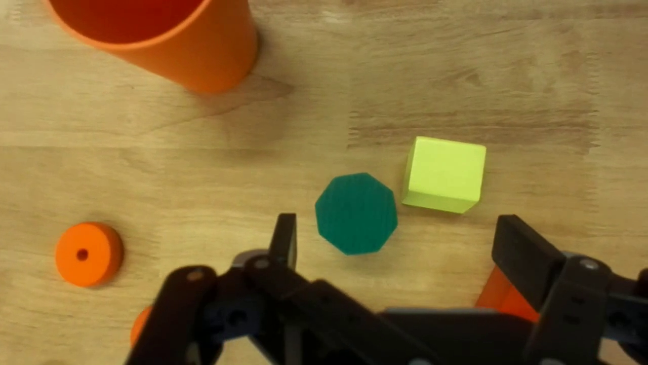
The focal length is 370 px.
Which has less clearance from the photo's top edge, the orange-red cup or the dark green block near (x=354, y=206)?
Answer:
the orange-red cup
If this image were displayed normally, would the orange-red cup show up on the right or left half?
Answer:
left
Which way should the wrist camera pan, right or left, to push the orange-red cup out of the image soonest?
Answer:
right
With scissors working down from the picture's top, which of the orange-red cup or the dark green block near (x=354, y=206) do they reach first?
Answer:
the orange-red cup
